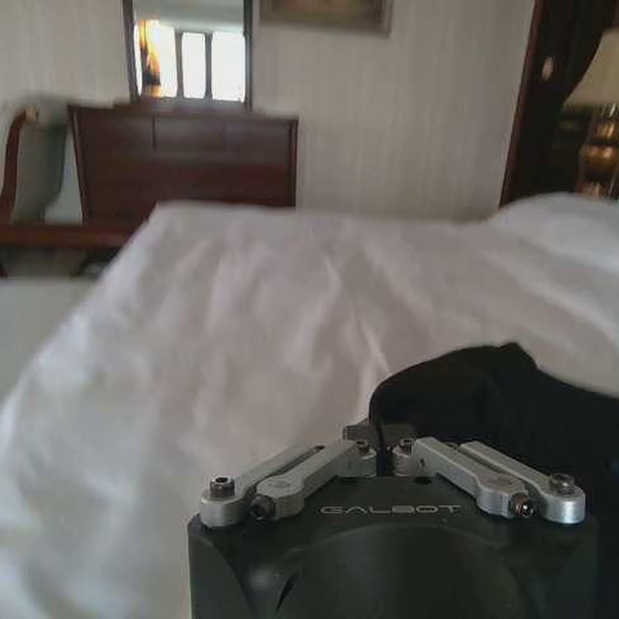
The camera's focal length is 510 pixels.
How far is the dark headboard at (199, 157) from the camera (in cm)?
262.5
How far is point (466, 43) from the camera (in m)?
3.197
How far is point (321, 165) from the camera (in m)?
3.288
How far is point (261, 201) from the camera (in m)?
2.858
